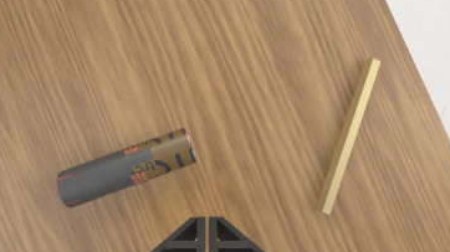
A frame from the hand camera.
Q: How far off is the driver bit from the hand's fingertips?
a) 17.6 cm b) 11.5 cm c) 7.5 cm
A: c
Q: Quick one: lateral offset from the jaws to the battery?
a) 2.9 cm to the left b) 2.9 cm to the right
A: a
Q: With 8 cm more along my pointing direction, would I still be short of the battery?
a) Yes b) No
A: b
